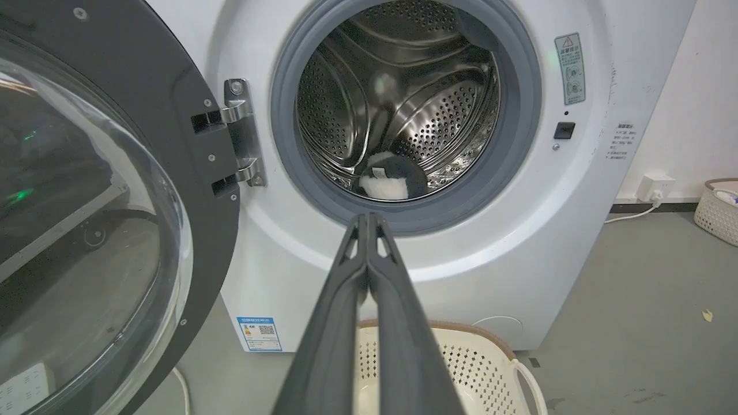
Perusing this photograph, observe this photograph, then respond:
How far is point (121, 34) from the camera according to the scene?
0.702 ft

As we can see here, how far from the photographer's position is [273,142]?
1.229 ft

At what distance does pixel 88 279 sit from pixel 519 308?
1.970 feet

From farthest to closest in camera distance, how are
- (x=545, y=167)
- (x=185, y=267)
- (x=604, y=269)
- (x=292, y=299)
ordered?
(x=604, y=269) > (x=292, y=299) > (x=545, y=167) > (x=185, y=267)

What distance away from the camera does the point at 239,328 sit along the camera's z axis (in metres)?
0.538

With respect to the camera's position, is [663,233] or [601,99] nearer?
[601,99]

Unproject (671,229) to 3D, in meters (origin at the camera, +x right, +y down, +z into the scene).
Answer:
(1.075, 0.106, 0.925)

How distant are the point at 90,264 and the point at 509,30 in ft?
1.585

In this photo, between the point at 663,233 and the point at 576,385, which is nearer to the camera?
the point at 576,385

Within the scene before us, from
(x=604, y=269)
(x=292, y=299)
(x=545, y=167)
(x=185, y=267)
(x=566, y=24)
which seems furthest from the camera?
(x=604, y=269)

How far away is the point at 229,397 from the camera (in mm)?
527

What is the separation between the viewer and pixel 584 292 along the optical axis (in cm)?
71.8

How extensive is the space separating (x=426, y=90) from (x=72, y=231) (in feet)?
1.915

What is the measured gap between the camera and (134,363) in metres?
0.225

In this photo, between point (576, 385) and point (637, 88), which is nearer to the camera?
point (637, 88)

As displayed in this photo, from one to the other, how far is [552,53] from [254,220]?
0.437 metres

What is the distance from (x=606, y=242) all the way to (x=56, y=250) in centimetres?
123.5

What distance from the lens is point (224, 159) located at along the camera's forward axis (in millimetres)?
322

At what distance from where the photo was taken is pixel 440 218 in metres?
0.427

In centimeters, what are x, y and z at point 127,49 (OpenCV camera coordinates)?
(-19.0, -12.1, 21.9)

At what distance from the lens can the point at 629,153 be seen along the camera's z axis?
35.1 cm

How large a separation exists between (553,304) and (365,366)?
357 mm

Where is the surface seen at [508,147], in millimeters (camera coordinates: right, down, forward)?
(195, -71, 377)
